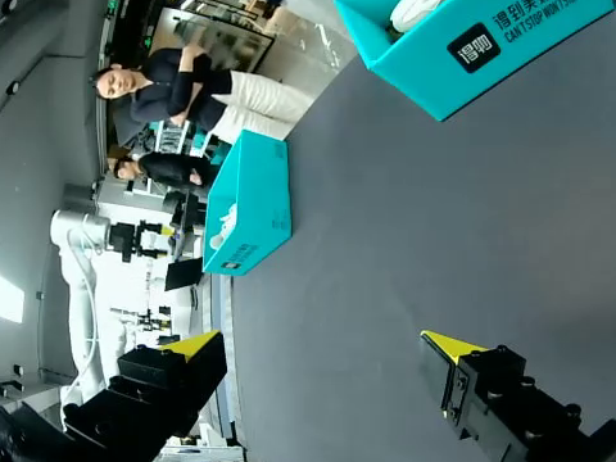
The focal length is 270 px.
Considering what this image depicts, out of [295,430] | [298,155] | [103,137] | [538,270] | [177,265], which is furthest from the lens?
[103,137]

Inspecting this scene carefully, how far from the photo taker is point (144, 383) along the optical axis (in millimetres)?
63

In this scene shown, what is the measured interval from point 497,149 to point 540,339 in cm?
21.7

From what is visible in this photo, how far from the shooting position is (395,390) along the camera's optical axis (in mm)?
315

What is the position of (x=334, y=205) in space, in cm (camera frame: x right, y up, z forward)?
(5.0, 4.8, 51.2)

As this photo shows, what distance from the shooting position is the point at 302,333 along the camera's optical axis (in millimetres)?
536

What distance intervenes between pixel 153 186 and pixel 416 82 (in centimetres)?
513.2

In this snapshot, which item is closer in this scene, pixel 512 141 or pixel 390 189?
pixel 512 141

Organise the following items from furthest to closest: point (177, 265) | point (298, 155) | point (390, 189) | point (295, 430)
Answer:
point (177, 265) > point (298, 155) > point (295, 430) > point (390, 189)

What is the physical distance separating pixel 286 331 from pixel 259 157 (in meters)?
0.440

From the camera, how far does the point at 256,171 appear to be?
655 mm

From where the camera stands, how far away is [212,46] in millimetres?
4151

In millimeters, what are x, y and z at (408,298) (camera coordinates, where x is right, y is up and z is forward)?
(133, -90, 333)

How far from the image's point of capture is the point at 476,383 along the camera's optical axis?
58 mm

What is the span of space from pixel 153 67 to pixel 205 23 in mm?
4281

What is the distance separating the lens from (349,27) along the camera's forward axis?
0.993 feet

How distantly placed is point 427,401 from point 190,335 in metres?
2.003

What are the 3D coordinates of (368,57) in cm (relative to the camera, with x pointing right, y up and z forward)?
(6.6, 19.9, 25.6)

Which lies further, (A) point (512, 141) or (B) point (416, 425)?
(B) point (416, 425)

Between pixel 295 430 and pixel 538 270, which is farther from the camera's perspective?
pixel 295 430

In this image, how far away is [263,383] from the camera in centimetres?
66.5

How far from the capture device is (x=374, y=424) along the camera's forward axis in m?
0.329

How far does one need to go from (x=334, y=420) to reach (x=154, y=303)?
13.632 ft
